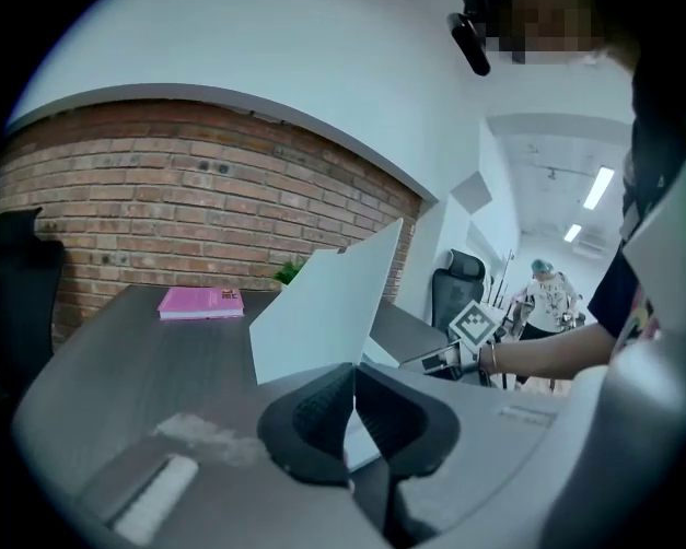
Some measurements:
> What is the depth value of the spot at pixel (289, 209)? A rough figure will do.
Roughly 61 centimeters.
> Estimate the camera's range to the spot at pixel (256, 223). A rough figure will do.
It's about 57 centimeters away.
> I want to know how far the spot at pixel (406, 153) is from the camera. A rough figure will do.
64 centimeters, roughly.
> The spot at pixel (473, 366) is less than 40 centimeters from camera, true?
Yes.
> From this vantage point, how far off is the spot at pixel (443, 162)? A rough figure will do.
It's 79 centimeters away.
> How far off is the spot at pixel (390, 319) from whoever took this picture? A rough figure will do.
I'd estimate 67 centimeters.
> please estimate depth for the spot at pixel (439, 305)
A rough figure will do.
Its depth is about 87 centimeters.
